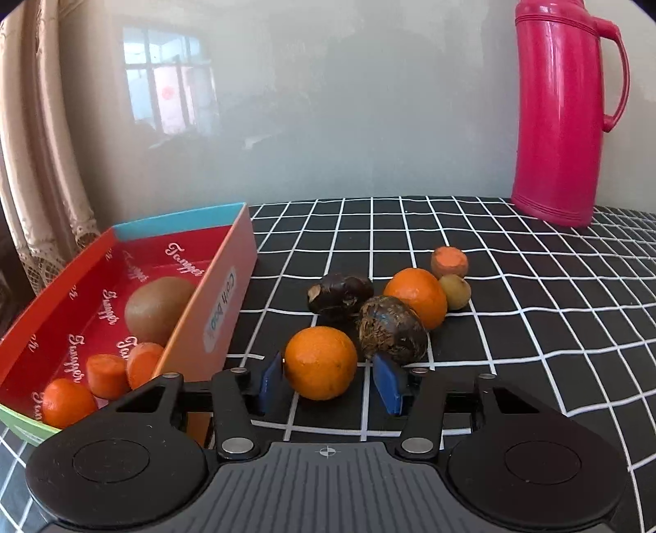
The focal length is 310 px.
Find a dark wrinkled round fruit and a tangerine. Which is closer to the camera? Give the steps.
Dark wrinkled round fruit: pixel (390, 328), depth ≈ 15.7 cm
Tangerine: pixel (320, 356), depth ≈ 13.6 cm
Comparison: 13.6 < 15.7
Closer: tangerine
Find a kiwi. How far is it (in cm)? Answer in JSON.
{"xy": [153, 310], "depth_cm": 17.6}
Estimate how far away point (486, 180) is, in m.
0.411
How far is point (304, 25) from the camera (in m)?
0.320
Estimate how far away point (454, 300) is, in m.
0.200
